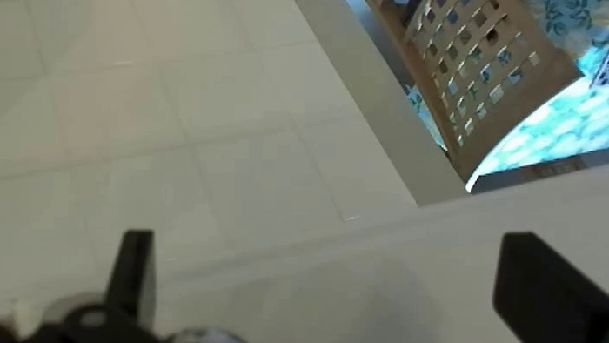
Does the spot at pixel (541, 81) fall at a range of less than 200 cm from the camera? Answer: Yes.
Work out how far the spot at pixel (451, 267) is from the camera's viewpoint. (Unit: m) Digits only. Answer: 0.202
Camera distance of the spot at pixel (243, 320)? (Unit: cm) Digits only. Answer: 16.7
